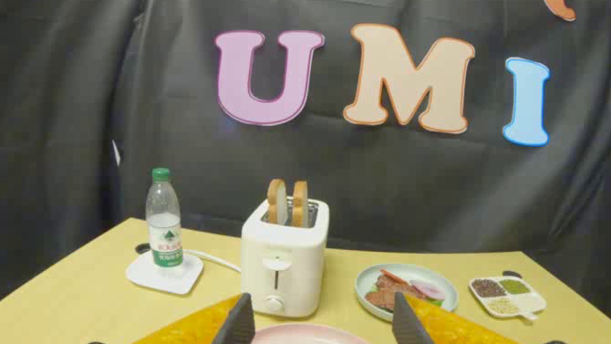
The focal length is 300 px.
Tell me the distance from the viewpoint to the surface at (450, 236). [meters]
~0.799 m.
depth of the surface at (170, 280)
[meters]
~0.475 m.
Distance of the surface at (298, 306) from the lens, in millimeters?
~416 mm.
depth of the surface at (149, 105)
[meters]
~0.788 m.
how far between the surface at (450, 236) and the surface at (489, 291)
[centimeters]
~31.6 cm.
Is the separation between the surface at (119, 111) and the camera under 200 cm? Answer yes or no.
Yes.
